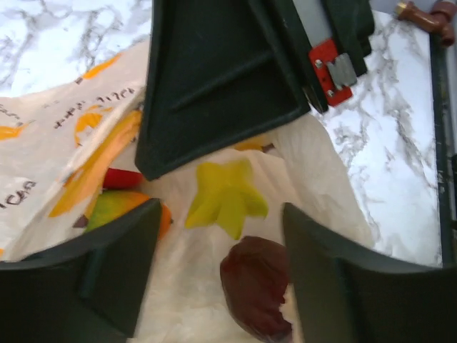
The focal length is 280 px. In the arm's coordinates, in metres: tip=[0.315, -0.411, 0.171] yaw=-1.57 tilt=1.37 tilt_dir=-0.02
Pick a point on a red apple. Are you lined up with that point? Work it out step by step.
Red apple: pixel (118, 179)
Spot straight below the gripper: (214, 264)
Offset right in the image ≈ -0.092 m
Offset up in the image ≈ 0.066 m
Image right, in the arm's axes = (cos(yaw), sin(yaw)) = (cos(-1.57), sin(-1.57)) = (0.001, -1.000)
Image up, in the arm's axes = (-sin(yaw), cos(yaw)) = (1.000, 0.001)
Move = offset right × image right + offset up × image up = -0.092 × (0.001, -1.000) + 0.066 × (1.000, 0.001) = (0.066, 0.092) m
New position = tip + move = (0.315, -0.411) + (0.066, 0.092) = (0.381, -0.319) m
Distance to move = √(0.066² + 0.092²) = 0.113 m
Lined up (within 0.02 m)? 0.113 ≥ 0.02, so no
